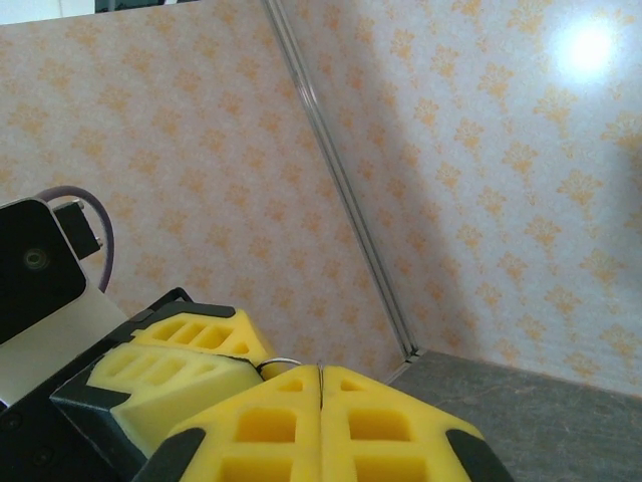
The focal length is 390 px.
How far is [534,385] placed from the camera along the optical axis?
71.1cm

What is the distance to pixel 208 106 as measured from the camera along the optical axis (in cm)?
81.0

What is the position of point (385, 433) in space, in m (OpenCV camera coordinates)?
(0.011, 0.036, 0.072)

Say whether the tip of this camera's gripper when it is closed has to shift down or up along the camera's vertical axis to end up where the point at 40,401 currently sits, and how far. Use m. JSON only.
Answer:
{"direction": "down", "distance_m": 0.018}

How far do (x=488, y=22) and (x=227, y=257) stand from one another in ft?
2.015

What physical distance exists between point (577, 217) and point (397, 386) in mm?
517

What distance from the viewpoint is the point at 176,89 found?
0.779m

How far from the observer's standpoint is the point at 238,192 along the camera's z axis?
2.731 feet

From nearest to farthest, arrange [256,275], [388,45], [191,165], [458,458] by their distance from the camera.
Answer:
[458,458]
[388,45]
[191,165]
[256,275]

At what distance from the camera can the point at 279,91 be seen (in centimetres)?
89.4

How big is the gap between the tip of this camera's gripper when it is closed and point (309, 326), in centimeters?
82.6

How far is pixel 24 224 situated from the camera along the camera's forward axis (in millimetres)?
133

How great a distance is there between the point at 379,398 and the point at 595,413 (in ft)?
2.335

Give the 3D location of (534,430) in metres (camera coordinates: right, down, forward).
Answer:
(0.333, 0.307, 0.619)

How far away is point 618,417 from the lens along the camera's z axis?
0.583 metres

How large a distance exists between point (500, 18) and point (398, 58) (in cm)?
19.5

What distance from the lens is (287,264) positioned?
881 millimetres

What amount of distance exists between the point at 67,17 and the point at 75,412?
825 mm

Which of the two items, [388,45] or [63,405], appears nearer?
[63,405]

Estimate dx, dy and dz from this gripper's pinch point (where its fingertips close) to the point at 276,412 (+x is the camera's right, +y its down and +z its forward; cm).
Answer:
(-0.9, -0.4, -2.3)

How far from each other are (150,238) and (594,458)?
2.596ft

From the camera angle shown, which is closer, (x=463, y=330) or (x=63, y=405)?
(x=63, y=405)

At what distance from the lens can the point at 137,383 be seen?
0.110 metres

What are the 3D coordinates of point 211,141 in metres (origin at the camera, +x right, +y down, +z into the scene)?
(-0.236, -0.200, 0.810)

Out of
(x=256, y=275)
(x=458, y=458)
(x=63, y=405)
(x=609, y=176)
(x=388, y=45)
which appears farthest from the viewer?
(x=256, y=275)

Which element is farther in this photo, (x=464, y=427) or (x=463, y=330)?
(x=463, y=330)

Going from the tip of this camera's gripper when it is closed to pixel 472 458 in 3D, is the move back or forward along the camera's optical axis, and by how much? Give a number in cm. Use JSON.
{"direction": "back", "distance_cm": 3.7}
